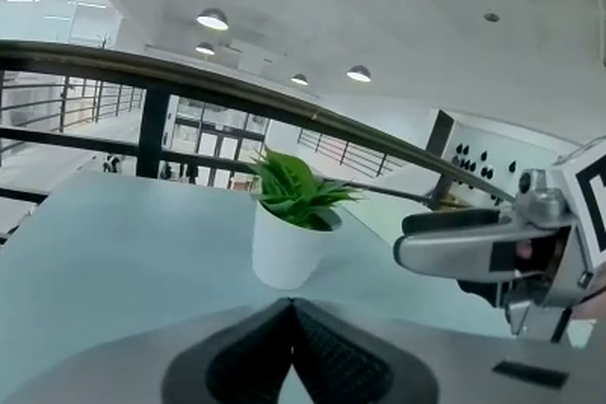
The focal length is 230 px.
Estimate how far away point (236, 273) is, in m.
0.285
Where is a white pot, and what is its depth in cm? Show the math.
Pixel: (287, 253)
Edges: (253, 241), (320, 258)
Apparent size = √((320 − 253)² + (258 − 241)²) = 69 px
Physical size ≈ 8.2 cm
Depth = focal length × physical size / apparent size = 230 × 8.2 / 69 = 27.3 cm
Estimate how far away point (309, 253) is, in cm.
25.2
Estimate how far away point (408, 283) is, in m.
0.371
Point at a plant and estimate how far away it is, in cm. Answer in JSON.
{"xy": [293, 194], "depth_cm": 26.4}
